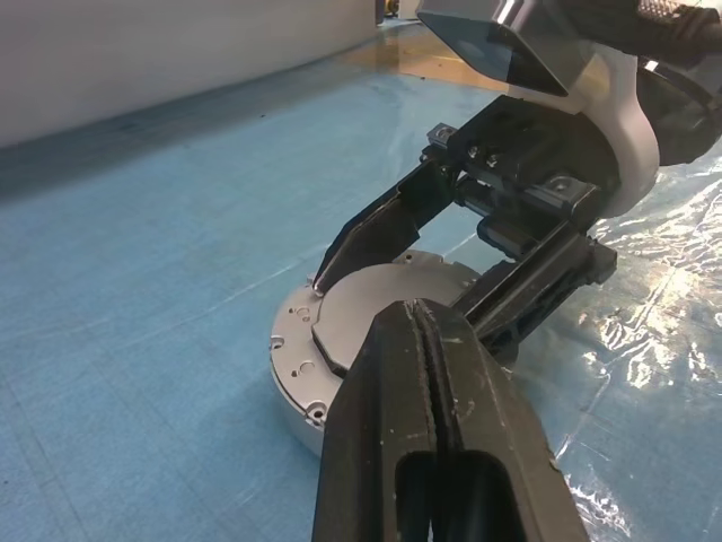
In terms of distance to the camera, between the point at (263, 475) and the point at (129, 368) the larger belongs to the point at (129, 368).
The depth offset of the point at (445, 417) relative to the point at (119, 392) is -14.0 cm.
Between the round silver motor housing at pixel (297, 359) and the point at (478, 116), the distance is 11.1 cm.
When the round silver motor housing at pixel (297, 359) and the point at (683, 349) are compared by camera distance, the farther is the point at (683, 349).
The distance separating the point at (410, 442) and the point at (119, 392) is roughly 18.9 cm.
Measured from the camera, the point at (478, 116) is 16.3 cm away.
